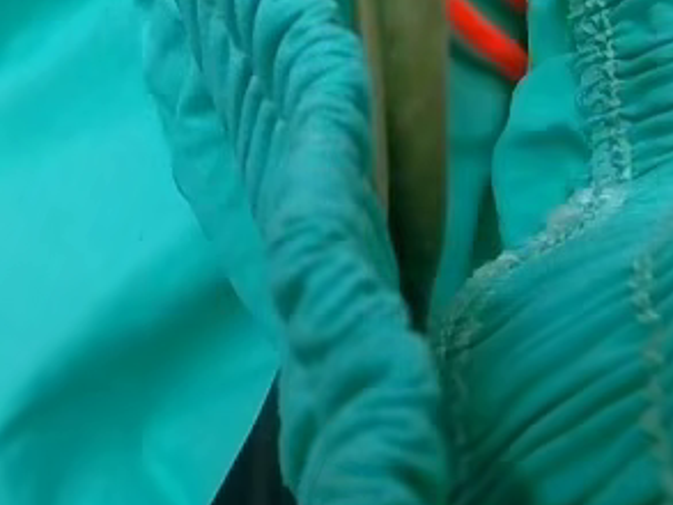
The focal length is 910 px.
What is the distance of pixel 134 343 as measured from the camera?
119mm

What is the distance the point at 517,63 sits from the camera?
4.79 inches

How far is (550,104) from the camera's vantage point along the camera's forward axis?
111 millimetres

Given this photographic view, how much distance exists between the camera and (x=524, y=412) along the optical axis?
0.235 ft

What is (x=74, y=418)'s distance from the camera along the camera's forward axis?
0.116 metres

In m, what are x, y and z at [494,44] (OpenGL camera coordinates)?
(0.021, 0.027, -0.121)

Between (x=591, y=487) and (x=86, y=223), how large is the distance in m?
0.083

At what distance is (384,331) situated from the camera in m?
0.060

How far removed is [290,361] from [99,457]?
6.2 cm

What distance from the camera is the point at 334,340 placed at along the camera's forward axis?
60 mm

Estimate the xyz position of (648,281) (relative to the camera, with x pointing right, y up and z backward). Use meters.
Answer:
(0.025, -0.002, -0.075)

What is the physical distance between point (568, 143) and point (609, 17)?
0.016 m

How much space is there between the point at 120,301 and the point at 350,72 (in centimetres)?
6.5

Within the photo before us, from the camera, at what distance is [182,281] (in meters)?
0.121

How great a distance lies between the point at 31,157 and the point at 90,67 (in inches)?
0.73

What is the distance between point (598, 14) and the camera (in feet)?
0.363

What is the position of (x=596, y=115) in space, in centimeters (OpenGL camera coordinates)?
(3.0, 1.6, -10.8)

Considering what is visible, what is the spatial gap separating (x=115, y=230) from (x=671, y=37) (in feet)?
0.246
